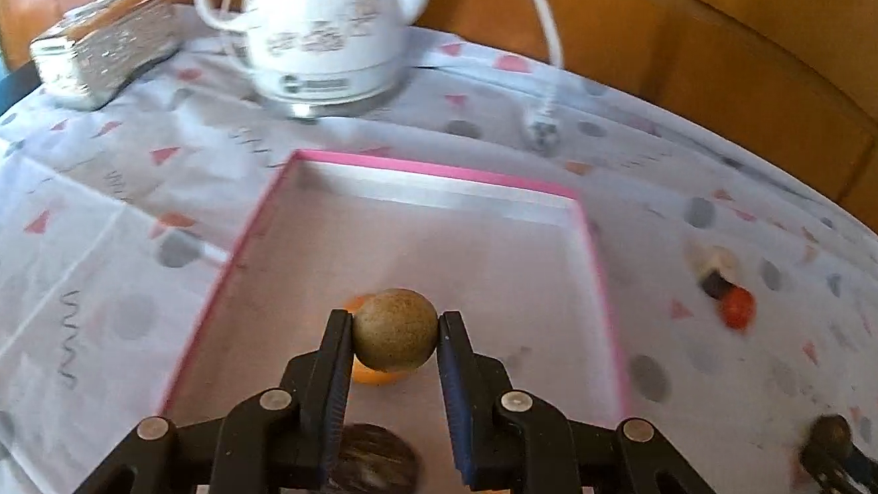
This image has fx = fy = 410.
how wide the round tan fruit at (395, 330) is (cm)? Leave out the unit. 2.4
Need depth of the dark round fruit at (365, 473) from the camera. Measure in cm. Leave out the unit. 12.5
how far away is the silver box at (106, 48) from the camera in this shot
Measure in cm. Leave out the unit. 34.4
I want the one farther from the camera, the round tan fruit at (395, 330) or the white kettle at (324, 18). white kettle
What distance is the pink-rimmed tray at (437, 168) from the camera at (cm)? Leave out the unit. 25.5
